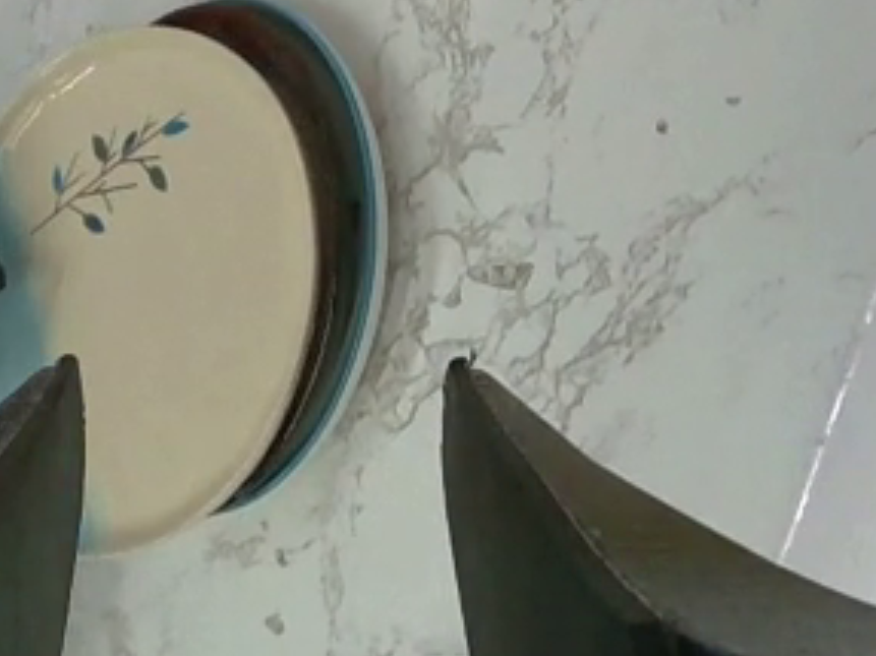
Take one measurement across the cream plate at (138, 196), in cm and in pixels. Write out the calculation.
True size ≈ 20.5 cm
Opposite edges: (99, 552), (157, 30)
Size in the image = √((157 − 99)² + (552 − 30)²) = 525 px
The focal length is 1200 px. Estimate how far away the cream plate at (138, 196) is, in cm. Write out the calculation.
Distance from the camera = focal length × true size / size in the image = 1200 × 20.5 / 525 = 46.9 cm
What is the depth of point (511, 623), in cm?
10.5
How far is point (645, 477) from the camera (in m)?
0.337
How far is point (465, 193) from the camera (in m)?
0.399
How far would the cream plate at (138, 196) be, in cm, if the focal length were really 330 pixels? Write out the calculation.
Distance from the camera = focal length × true size / size in the image = 330 × 20.5 / 525 = 12.9 cm
